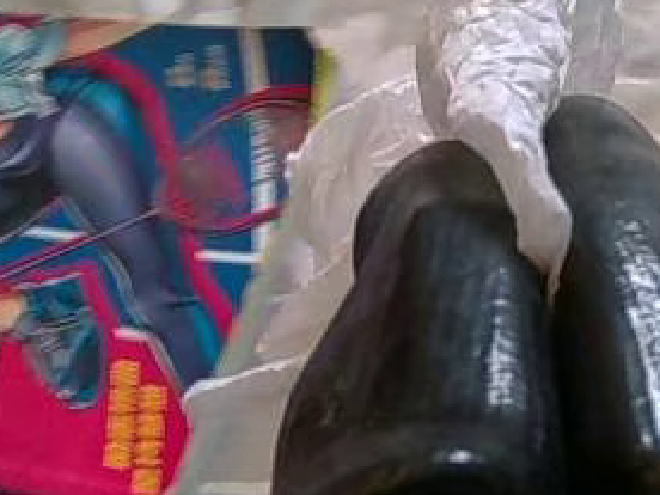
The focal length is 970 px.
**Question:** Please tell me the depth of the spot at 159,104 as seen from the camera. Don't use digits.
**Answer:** thirty centimetres

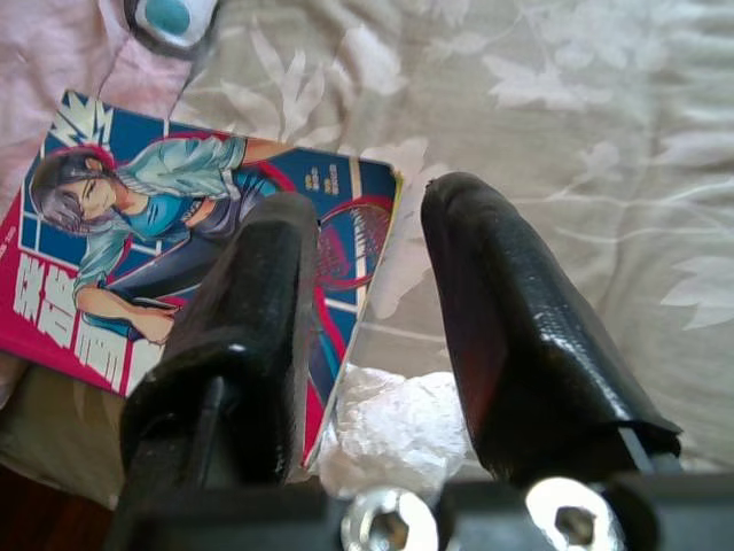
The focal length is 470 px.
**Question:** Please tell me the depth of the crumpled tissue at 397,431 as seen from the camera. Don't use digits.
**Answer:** twenty-one centimetres

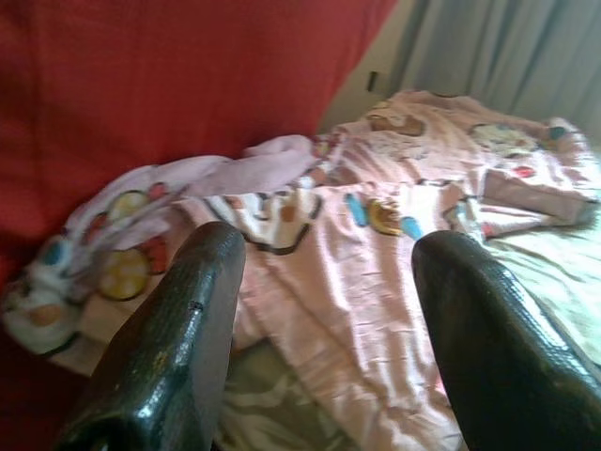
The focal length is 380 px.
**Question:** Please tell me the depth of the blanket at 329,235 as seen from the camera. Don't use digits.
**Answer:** forty-eight centimetres

